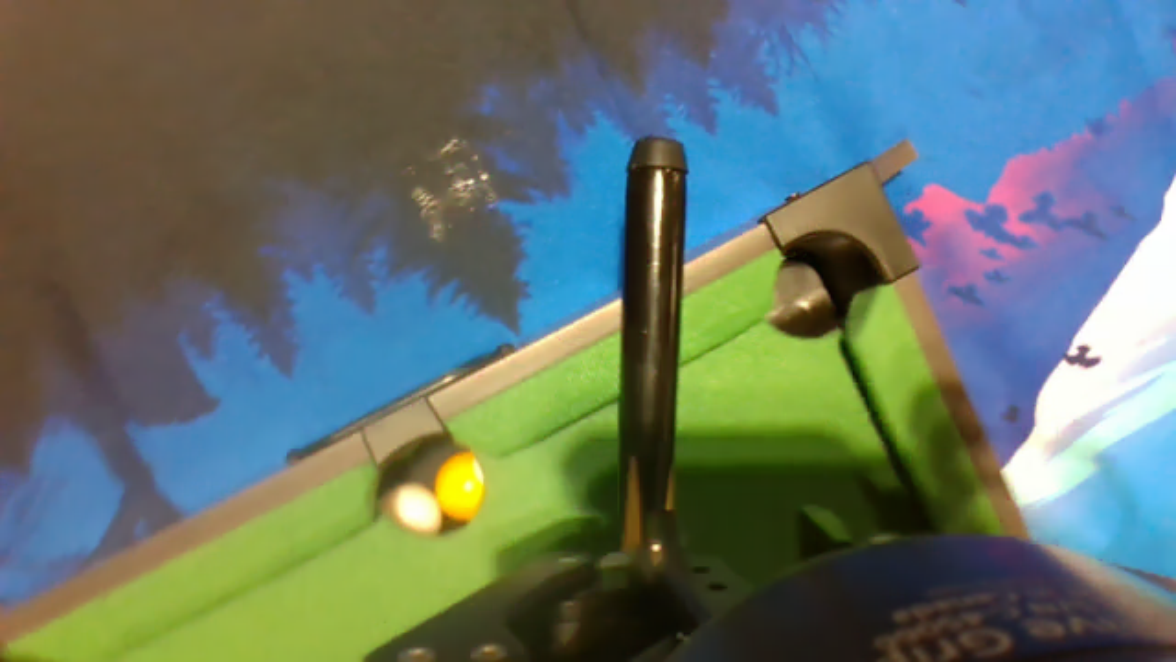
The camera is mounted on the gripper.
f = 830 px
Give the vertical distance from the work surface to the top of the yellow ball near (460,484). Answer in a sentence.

Measured up from the work surface, the highest point of the yellow ball near (460,484) is at 2.0 in.

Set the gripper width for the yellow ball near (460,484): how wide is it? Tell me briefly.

The yellow ball near (460,484) has a width of 0.7 in.

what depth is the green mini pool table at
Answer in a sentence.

By my estimate, the green mini pool table is 11.5 in from the camera.

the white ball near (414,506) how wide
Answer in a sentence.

Side to side, the width of the white ball near (414,506) is about 0.7 in.

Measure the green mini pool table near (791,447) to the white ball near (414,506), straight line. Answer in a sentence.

The Euclidean distance from the green mini pool table near (791,447) to the white ball near (414,506) measures 5.2 in.

